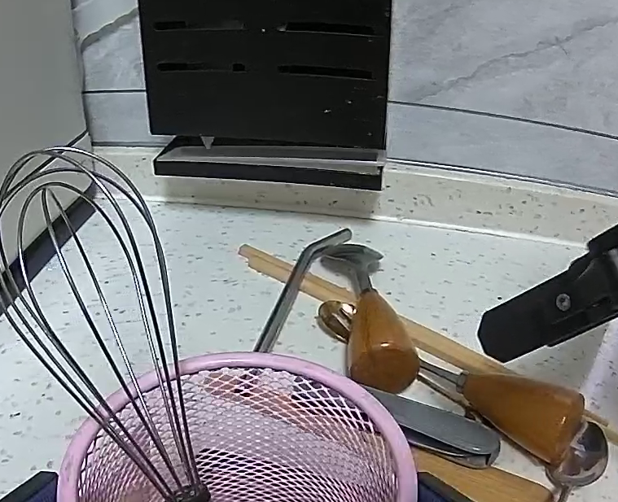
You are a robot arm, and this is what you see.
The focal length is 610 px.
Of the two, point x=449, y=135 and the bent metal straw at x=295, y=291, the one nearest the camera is the bent metal straw at x=295, y=291.
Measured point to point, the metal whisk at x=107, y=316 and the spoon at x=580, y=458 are 10.7 inches apart.
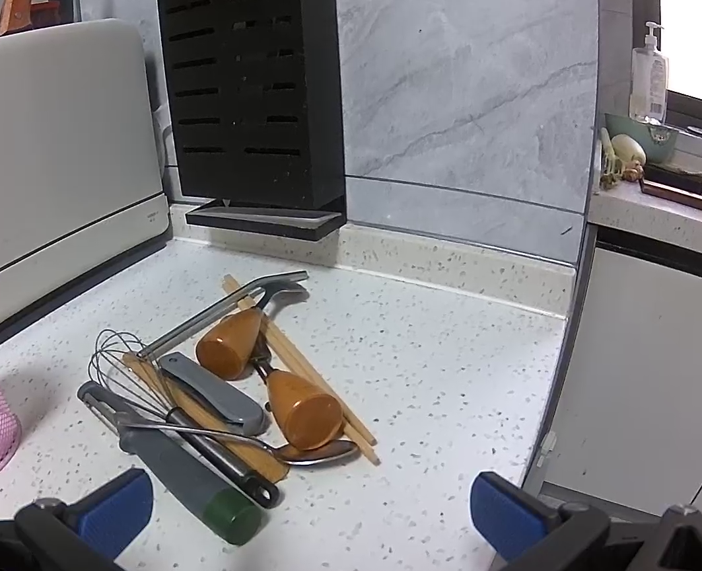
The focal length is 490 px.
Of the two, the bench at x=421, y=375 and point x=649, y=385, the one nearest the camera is the bench at x=421, y=375.
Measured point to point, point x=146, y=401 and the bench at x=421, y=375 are 7.4 inches apart.
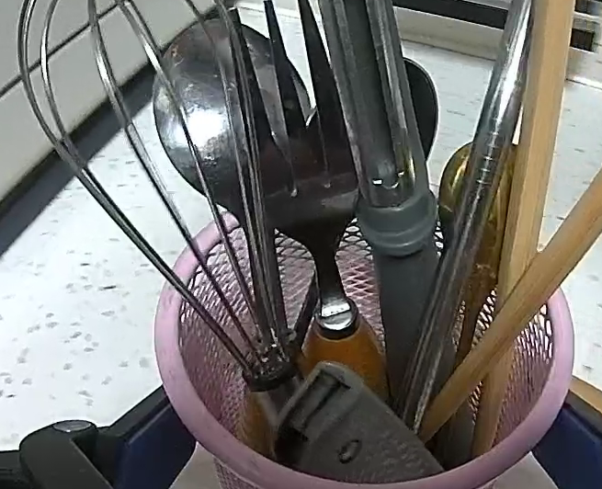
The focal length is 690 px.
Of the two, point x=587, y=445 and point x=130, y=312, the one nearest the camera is point x=587, y=445.
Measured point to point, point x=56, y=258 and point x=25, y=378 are 1.9 inches apart.
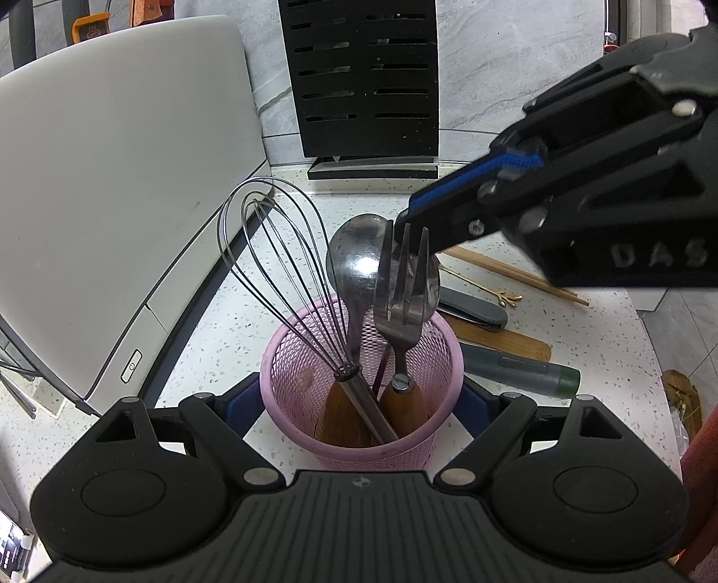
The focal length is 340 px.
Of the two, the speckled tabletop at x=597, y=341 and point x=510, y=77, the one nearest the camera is the speckled tabletop at x=597, y=341.
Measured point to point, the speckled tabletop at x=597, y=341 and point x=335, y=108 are 14.1 inches apart.
